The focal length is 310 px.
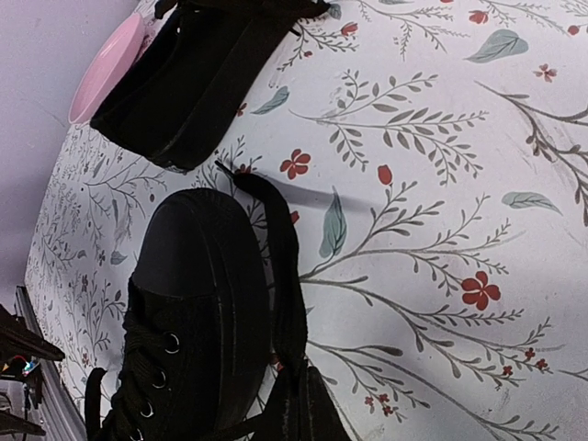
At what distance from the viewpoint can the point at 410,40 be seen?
0.140m

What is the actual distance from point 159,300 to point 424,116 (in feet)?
0.461

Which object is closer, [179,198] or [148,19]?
[179,198]

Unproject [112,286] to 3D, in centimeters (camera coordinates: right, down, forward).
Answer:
(-15.3, 5.6, 22.8)

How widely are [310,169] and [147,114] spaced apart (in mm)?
103

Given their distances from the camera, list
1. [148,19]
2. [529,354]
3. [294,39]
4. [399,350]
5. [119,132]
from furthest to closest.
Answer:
1. [148,19]
2. [294,39]
3. [119,132]
4. [399,350]
5. [529,354]

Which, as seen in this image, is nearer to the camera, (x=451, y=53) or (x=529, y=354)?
(x=529, y=354)

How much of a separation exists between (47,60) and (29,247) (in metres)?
0.400

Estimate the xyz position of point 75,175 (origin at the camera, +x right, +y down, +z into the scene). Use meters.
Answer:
(-0.309, -0.062, 0.363)

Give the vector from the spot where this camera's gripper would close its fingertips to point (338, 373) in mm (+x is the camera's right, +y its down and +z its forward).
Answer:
(16, 11, 24)

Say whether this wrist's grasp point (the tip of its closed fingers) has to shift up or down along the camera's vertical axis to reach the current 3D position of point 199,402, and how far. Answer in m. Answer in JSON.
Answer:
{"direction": "down", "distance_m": 0.021}

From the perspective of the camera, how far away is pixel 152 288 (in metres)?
0.125

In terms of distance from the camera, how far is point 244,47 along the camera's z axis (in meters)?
0.176

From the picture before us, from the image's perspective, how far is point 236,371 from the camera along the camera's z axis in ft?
0.368

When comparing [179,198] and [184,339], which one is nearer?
[184,339]

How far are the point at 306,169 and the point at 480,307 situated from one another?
101mm

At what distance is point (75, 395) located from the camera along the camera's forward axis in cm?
23.6

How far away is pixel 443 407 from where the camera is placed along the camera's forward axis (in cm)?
9.3

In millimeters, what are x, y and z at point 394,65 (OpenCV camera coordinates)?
(51, -78, 142)

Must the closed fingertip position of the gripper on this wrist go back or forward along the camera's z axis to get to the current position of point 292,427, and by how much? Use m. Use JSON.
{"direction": "back", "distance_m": 0.031}

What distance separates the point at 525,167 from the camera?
99 millimetres

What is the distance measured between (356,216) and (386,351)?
5.8cm

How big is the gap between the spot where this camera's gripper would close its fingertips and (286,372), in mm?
11

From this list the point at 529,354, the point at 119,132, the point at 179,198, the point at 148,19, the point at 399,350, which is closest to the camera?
the point at 529,354

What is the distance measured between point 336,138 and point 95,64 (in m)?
0.520

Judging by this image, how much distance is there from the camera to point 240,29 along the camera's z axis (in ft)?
0.559

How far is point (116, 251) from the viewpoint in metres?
0.237
